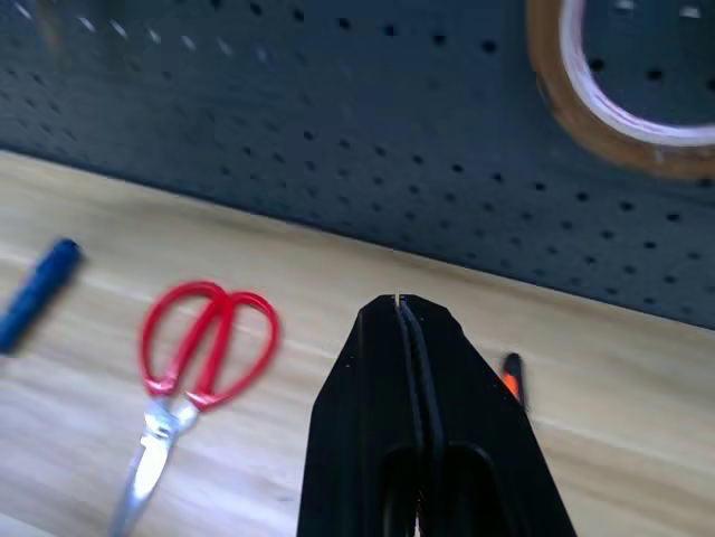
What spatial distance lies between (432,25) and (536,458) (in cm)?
19.6

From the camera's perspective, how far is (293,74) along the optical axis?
0.810 feet

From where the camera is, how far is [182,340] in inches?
11.59

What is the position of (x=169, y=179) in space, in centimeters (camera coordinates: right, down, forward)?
(-15.2, -7.3, 36.8)

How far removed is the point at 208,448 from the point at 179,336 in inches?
3.09

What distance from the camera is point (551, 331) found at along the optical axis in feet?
0.98

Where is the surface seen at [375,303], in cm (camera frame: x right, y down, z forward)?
(0.5, 0.8, 9.2)

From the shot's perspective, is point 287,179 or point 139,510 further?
point 287,179

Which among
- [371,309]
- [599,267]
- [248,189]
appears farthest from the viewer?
[248,189]

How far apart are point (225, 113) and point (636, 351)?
0.32 m

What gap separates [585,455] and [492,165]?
6.86 inches

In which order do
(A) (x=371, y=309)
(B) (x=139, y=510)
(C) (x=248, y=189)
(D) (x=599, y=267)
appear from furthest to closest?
1. (C) (x=248, y=189)
2. (D) (x=599, y=267)
3. (B) (x=139, y=510)
4. (A) (x=371, y=309)

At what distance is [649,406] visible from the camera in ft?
0.88

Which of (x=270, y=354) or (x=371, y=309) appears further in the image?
(x=270, y=354)

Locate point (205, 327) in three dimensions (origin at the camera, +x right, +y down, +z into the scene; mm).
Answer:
(-96, 39, 290)

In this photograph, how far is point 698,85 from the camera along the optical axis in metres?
0.17

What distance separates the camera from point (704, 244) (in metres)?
0.25

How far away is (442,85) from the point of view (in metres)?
0.22

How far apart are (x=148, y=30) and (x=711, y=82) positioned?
0.911 feet

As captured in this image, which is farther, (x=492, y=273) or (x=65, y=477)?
(x=492, y=273)

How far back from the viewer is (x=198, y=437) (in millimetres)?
259

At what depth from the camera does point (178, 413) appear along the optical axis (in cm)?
26.4

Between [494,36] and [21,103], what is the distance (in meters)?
0.38
